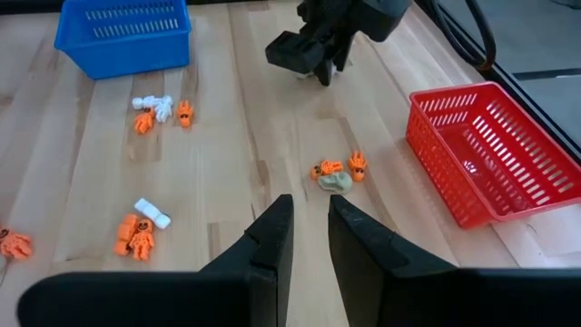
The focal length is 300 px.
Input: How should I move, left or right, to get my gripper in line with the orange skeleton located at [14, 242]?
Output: left
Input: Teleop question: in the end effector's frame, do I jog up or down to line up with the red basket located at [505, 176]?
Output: down
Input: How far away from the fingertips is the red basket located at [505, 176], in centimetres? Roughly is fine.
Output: 31
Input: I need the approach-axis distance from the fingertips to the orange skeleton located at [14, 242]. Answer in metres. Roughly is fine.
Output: 0.11
